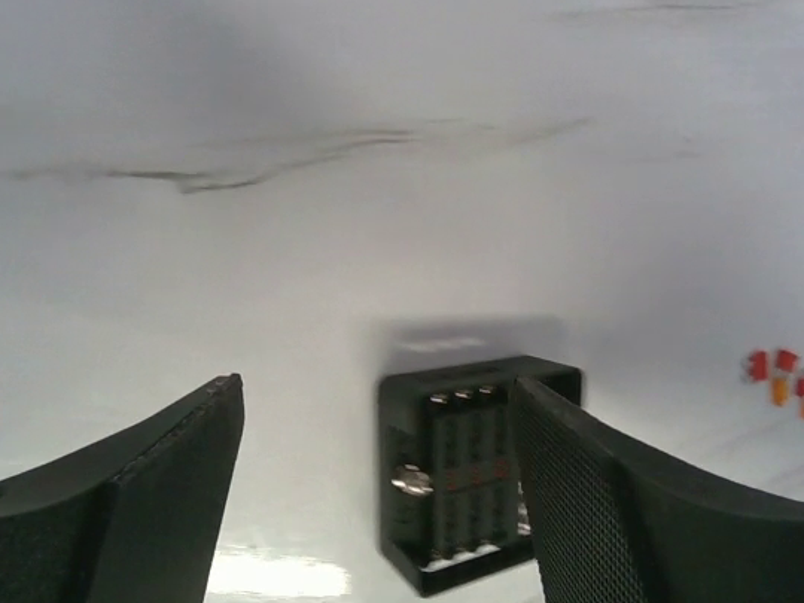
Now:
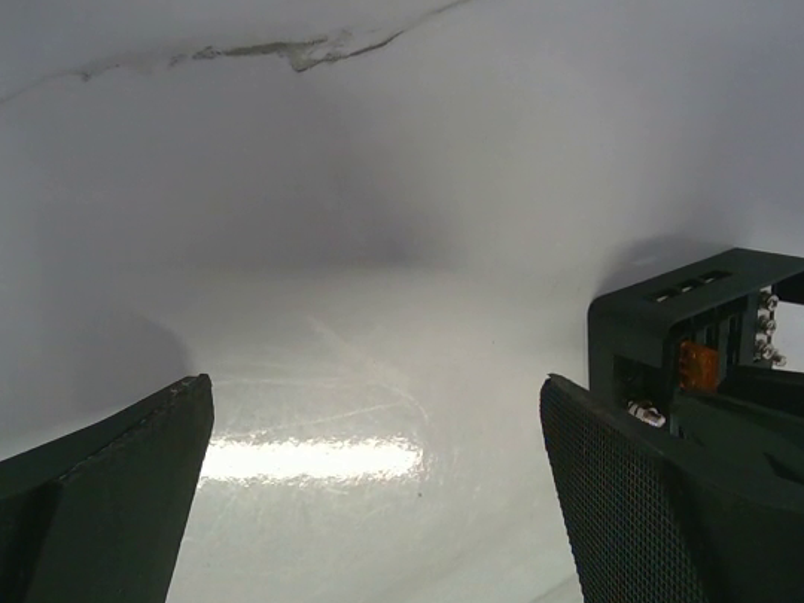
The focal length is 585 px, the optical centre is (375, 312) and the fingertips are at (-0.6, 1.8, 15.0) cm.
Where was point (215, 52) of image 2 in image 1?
[122, 173]
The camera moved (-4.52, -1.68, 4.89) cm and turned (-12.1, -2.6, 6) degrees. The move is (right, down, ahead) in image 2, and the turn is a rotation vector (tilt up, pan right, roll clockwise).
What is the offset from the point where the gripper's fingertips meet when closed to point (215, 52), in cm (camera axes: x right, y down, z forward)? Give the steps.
Same point in image 1: (122, 173)
Lens distortion: small
Corrected for the turn = (122, 173) rotated by (12.1, 2.6, -6) degrees = (116, 66)
Shift in x = 116 - 215 = -99 px
Pixels from centre = 116 - 375 = -259 px
Depth = (focal length × move right - pixels from centre × move ahead) / shift = (585 × (-4.52) - (-259) × 4.89) / (-99) = (-2644.2 - (-1266.51)) / (-99) = -1377.69 / (-99) = 13.9 cm
Right of the camera = (x - centre x) × depth / focal length = (215 - 375) × 13.9 / 585 = -3.8 cm
Down from the camera = (y - centre y) × depth / focal length = (52 - 312) × 13.9 / 585 = -6.2 cm
From the fingertips = (right, down, depth) - fingertips = (-3.8, -6.2, 13.9) - (-0.6, 1.8, 15.0) = (-3.2, -8.0, -1.1) cm
Would the fingertips close on that exact spot? no
